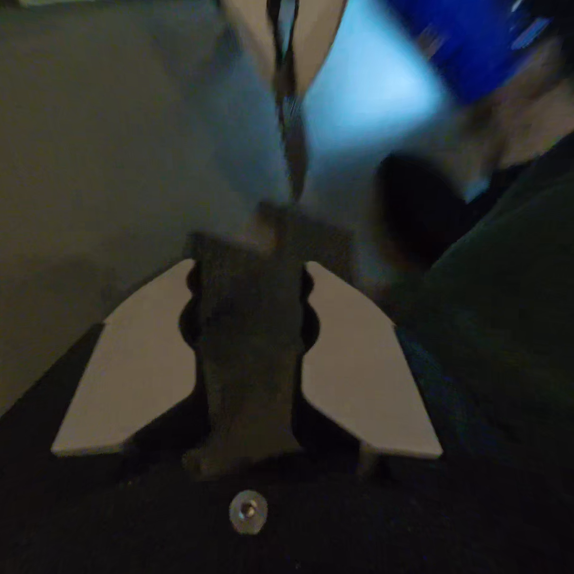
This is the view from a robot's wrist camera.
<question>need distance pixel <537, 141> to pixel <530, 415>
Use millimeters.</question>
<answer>about 838 mm</answer>
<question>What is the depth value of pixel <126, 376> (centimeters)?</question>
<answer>about 7 cm</answer>
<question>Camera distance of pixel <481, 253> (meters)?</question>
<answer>about 0.25 m</answer>
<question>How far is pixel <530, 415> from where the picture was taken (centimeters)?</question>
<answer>about 18 cm</answer>
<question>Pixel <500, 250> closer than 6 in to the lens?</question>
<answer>no</answer>
